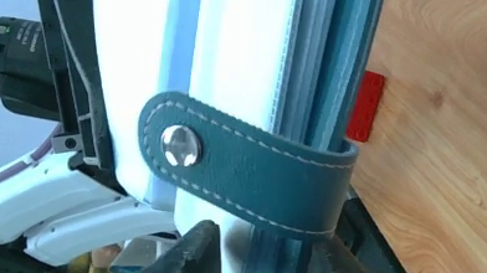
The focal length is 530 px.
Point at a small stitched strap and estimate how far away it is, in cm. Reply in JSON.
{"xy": [273, 180], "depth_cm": 11.5}
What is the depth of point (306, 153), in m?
0.111
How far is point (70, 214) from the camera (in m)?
0.515
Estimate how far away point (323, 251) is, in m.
0.117
